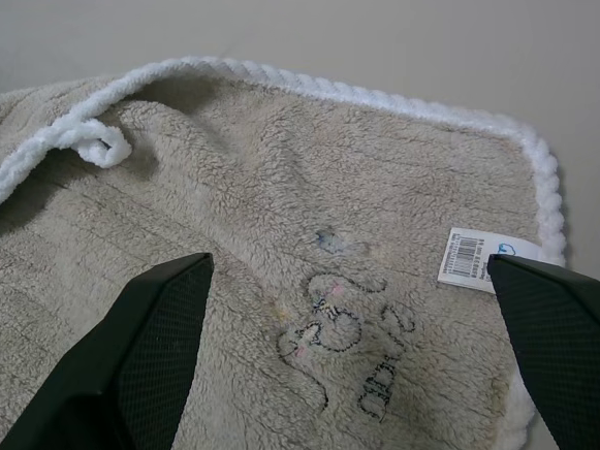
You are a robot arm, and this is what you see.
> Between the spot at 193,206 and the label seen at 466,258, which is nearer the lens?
The label seen at 466,258
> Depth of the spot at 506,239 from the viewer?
0.148 m
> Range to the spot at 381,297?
0.147 m
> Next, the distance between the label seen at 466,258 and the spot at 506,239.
0.016 m
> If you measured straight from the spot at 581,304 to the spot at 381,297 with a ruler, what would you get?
0.082 m
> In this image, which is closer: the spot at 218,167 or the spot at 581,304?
The spot at 581,304
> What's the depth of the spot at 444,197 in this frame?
0.162 m
